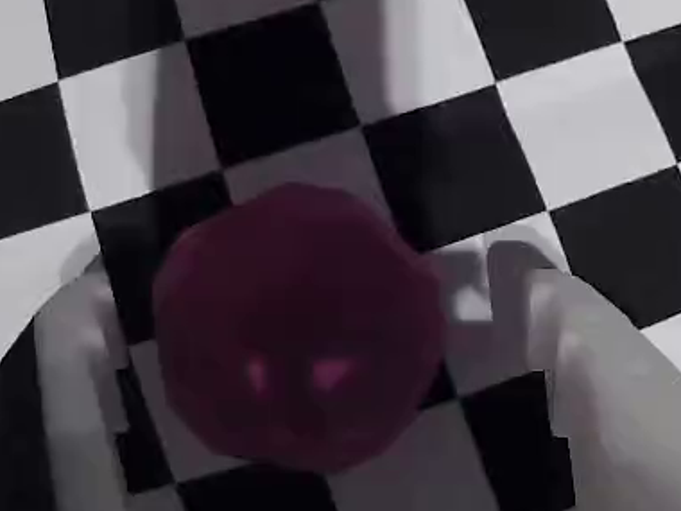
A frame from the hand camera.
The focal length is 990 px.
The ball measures 3.3 cm across.
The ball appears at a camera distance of 10.1 cm.
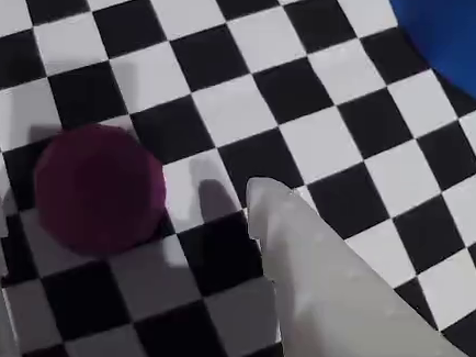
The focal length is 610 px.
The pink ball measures 3.3 cm across.
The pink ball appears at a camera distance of 14.1 cm.
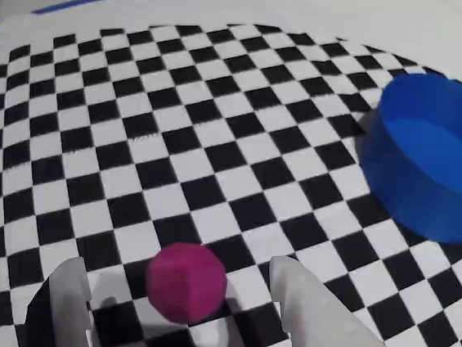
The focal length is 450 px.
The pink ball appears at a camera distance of 17.5 cm.
